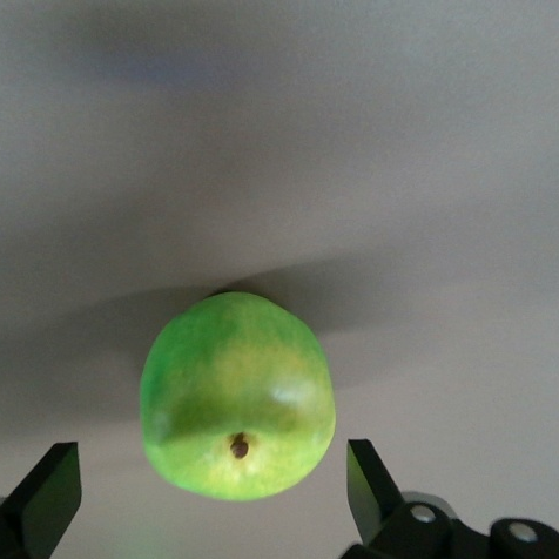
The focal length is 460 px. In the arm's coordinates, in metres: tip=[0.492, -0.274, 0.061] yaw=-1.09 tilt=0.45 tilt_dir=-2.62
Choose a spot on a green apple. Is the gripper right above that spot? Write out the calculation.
Green apple: at (237, 394)
Spot straight below the gripper: (213, 444)
Gap right in the image ~ 0.009 m
Gap up in the image ~ 0.020 m
Image right, in the arm's axes = (cos(yaw), sin(yaw)) = (cos(-1.09), sin(-1.09)) = (0.462, -0.887)
Image up, in the arm's axes = (-sin(yaw), cos(yaw)) = (0.887, 0.462)
Move = gap right * image right + gap up * image up = 0.009 * (0.462, -0.887) + 0.020 * (0.887, 0.462) = (0.022, 0.001) m
Target = tip + move = (0.492, -0.274) + (0.022, 0.001) = (0.514, -0.273) m
Length of the move = sqrt(0.022**2 + 0.001**2) = 0.022 m
Lined up (within 0.02 m)? 0.022 >= 0.02, so no
